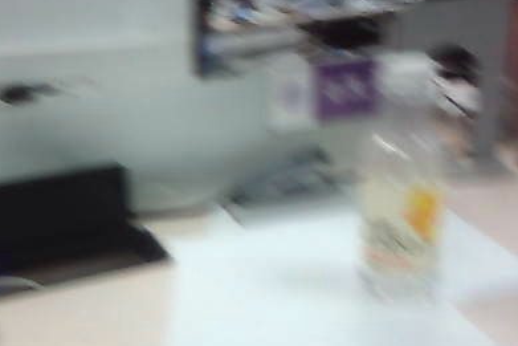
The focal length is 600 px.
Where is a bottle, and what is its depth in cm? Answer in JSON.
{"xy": [400, 190], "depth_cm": 46.8}
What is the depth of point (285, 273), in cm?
57.2
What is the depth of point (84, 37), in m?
0.82
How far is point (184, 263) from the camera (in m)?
0.61
